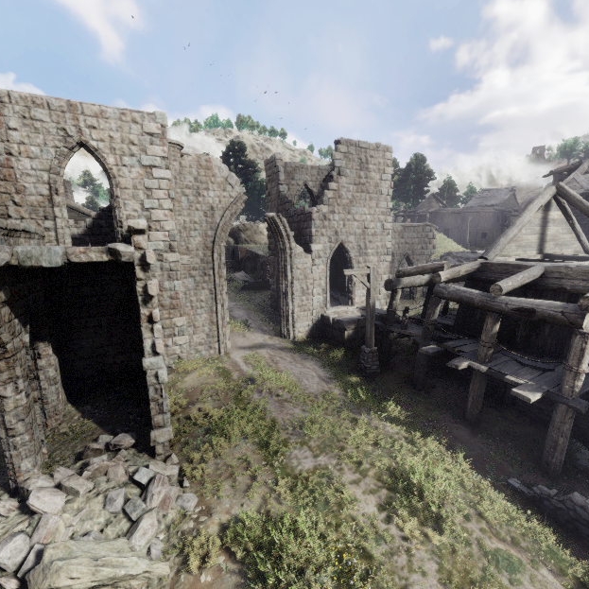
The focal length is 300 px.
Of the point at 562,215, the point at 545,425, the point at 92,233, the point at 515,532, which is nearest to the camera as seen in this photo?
the point at 515,532

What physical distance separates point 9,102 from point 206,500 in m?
13.9

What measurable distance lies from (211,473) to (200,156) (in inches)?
485

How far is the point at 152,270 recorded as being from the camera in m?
12.8

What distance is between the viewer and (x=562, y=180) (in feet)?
80.4

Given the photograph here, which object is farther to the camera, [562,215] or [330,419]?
[562,215]

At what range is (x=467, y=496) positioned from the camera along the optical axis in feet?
24.6

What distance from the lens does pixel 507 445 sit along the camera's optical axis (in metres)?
9.28

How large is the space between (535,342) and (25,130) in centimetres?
1900

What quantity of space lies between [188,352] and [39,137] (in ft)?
31.9

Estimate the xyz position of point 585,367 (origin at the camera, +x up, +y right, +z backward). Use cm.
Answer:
(-183, 735, -760)

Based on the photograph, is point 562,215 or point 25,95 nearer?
point 25,95

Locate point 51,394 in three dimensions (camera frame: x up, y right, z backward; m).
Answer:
(-3.32, -8.05, -10.07)

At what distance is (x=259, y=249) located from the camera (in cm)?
3329

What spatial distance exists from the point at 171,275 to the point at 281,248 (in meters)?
5.72

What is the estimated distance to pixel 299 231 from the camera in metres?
17.9

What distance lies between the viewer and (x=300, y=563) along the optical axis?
19.3 feet

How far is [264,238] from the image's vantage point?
48.9m

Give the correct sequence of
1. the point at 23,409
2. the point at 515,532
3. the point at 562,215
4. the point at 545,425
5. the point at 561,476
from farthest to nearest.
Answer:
the point at 562,215
the point at 545,425
the point at 561,476
the point at 23,409
the point at 515,532

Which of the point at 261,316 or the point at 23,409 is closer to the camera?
the point at 23,409

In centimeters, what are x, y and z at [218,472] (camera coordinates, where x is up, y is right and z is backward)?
(-483, -206, -825)

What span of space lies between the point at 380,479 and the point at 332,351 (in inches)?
284

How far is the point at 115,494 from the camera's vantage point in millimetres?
6916
